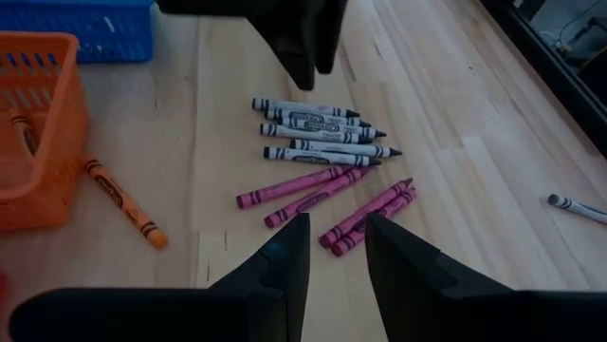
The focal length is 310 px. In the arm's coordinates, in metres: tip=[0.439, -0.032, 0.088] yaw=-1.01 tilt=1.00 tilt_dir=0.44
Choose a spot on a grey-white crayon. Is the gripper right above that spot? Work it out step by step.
Grey-white crayon: at (277, 153)
Going straight down, the gripper lands at: (295, 293)
Gap right in the image ~ -0.018 m
Gap up in the image ~ 0.096 m
Image right, in the arm's axes = (cos(yaw), sin(yaw)) = (cos(-1.01), sin(-1.01)) = (0.532, -0.847)
Image up, in the arm's axes = (-sin(yaw), cos(yaw)) = (0.847, 0.532)
Move = gap right * image right + gap up * image up = -0.018 * (0.532, -0.847) + 0.096 * (0.847, 0.532) = (0.072, 0.066) m
Goal = tip + move = (0.439, -0.032) + (0.072, 0.066) = (0.511, 0.034) m
Length of the move = sqrt(0.072**2 + 0.066**2) = 0.098 m
Lined up (within 0.02 m)? 0.098 >= 0.02, so no
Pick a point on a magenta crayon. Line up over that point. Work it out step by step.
Magenta crayon: at (336, 185)
Going straight down, the gripper lands at: (295, 293)
Gap right in the image ~ 0.027 m
Gap up in the image ~ 0.074 m
Image right, in the arm's axes = (cos(yaw), sin(yaw)) = (cos(-1.01), sin(-1.01)) = (0.532, -0.847)
Image up, in the arm's axes = (-sin(yaw), cos(yaw)) = (0.847, 0.532)
Move = gap right * image right + gap up * image up = 0.027 * (0.532, -0.847) + 0.074 * (0.847, 0.532) = (0.077, 0.016) m
Goal = tip + move = (0.439, -0.032) + (0.077, 0.016) = (0.516, -0.016) m
Length of the move = sqrt(0.077**2 + 0.016**2) = 0.079 m
Already lined up (within 0.02 m)? 0.079 >= 0.02, so no
